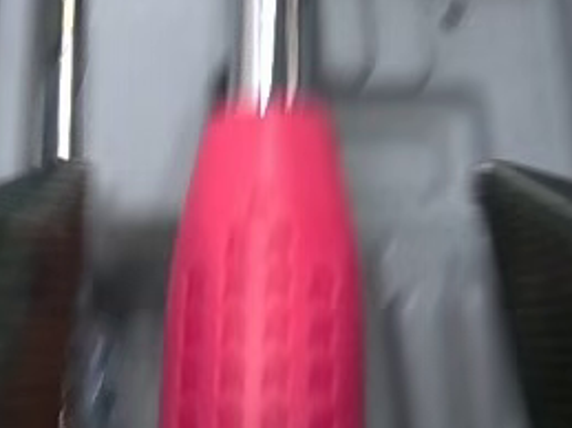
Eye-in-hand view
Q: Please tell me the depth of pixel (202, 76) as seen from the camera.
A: That's 11.2cm.
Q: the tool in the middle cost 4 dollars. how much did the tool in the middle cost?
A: it cost 4 dollars.
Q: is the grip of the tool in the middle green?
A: no, it's pink
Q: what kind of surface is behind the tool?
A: it's a grey surface with molded, recessed shapes in it.
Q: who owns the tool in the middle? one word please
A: unknown
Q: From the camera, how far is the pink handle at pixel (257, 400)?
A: Approximately 9.8cm.
